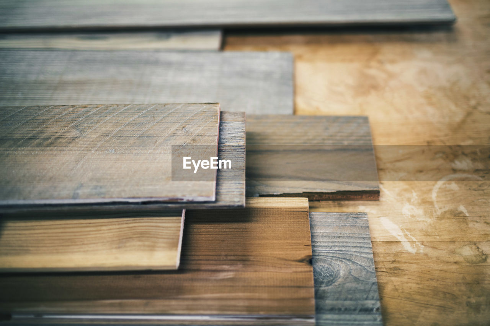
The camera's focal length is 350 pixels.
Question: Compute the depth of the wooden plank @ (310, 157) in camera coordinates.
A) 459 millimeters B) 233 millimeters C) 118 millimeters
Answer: A)

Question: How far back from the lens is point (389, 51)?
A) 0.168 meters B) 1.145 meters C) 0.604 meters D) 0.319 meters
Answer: C)

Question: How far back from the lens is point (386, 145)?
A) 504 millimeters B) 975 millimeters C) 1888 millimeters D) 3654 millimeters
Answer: A)

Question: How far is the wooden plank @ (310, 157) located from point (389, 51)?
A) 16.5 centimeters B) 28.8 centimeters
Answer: B)

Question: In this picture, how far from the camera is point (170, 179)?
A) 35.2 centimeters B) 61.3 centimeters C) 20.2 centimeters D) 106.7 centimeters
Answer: A)

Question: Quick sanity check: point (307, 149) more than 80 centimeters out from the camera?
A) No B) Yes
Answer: A)

